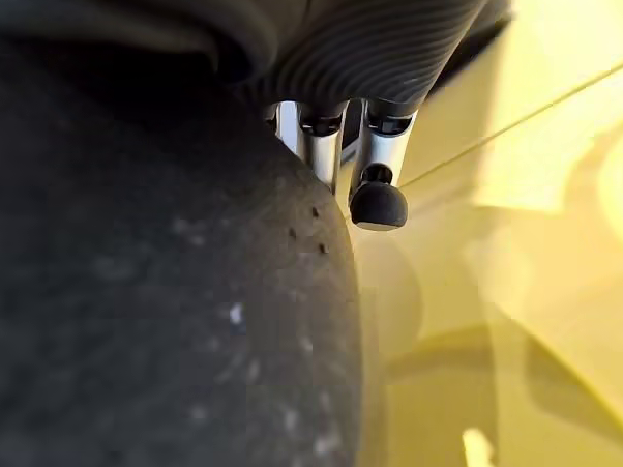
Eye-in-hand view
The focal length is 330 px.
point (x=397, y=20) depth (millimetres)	66
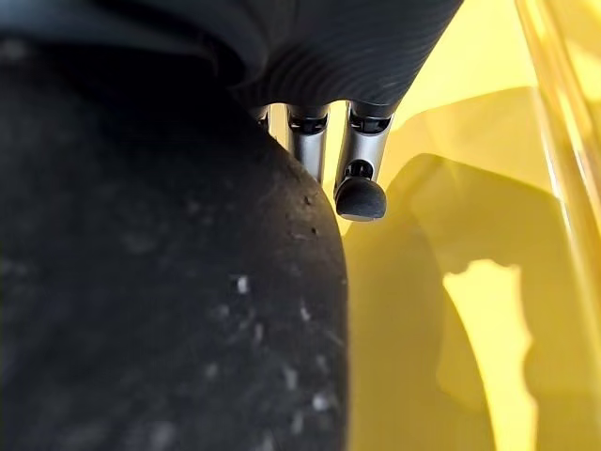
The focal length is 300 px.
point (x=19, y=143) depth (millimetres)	33
